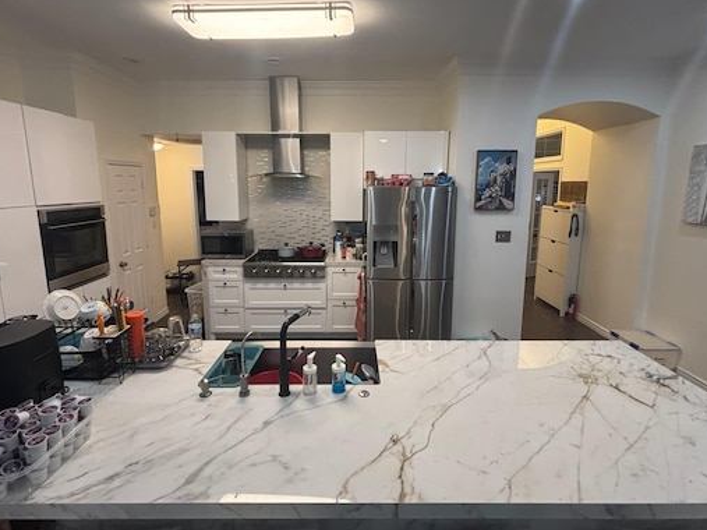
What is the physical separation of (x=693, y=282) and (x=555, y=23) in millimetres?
2437

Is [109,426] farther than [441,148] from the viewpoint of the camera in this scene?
No

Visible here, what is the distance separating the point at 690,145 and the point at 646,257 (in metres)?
1.06

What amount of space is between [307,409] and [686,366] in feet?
11.7

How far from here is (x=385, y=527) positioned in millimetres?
1384

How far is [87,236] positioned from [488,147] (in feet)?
12.0

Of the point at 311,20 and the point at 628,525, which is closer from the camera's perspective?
the point at 628,525

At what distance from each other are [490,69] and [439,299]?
7.02 ft

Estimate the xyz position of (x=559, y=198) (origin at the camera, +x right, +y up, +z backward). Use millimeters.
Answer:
(3042, 997, -5234)

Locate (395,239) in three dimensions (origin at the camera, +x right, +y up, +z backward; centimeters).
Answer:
(39, 26, -337)

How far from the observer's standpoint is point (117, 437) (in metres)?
1.25

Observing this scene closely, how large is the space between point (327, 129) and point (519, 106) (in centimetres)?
198

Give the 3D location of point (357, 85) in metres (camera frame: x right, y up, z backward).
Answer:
(0.05, 1.99, -3.85)

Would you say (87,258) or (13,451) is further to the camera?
(87,258)

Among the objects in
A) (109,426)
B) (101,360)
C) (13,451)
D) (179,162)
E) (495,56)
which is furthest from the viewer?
(179,162)

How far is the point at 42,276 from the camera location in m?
2.65

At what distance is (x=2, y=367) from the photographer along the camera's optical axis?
1.18 metres

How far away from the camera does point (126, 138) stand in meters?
3.80

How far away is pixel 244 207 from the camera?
13.5ft

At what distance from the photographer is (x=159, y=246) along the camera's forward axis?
4.39m

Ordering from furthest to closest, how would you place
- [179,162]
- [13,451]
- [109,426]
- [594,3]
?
1. [179,162]
2. [594,3]
3. [109,426]
4. [13,451]

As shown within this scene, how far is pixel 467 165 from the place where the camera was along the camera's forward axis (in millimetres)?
3338

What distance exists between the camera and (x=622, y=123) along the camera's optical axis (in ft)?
12.0
